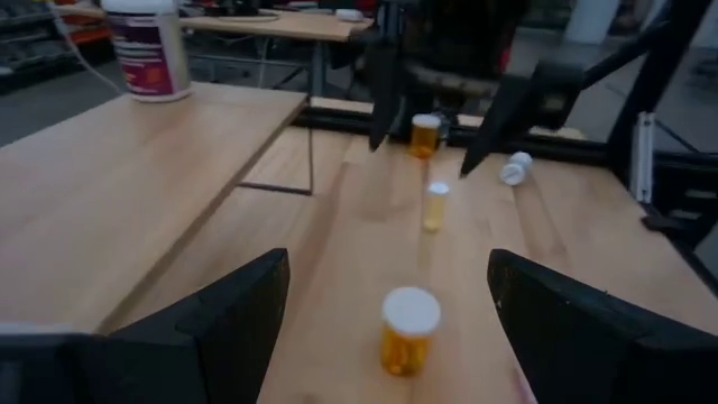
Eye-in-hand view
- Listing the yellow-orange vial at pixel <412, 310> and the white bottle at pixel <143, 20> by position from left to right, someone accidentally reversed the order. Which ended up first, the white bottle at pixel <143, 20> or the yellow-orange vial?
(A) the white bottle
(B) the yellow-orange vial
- (B)
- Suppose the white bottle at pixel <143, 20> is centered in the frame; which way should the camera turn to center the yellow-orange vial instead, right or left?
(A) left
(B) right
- (B)
